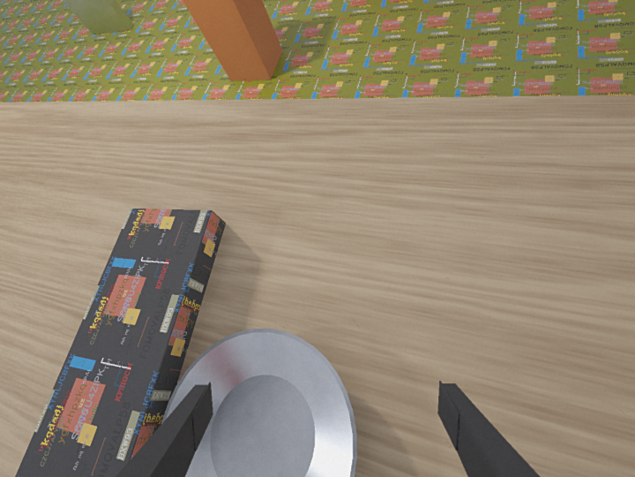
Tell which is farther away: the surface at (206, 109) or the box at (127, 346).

the surface at (206, 109)

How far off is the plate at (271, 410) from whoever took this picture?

Close to 10.5 inches.

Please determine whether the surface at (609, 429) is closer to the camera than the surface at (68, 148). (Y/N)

Y

